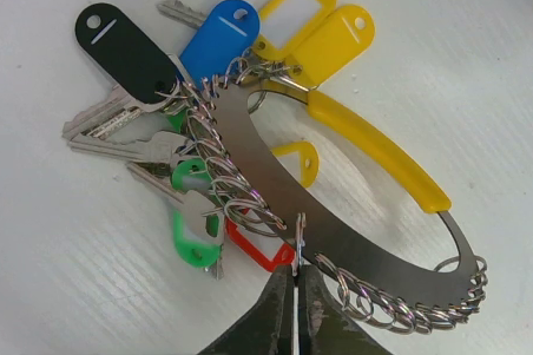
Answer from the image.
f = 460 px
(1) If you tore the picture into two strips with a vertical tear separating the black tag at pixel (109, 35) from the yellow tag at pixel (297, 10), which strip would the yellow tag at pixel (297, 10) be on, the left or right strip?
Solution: right
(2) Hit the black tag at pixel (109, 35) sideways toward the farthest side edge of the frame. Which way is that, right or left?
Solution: right
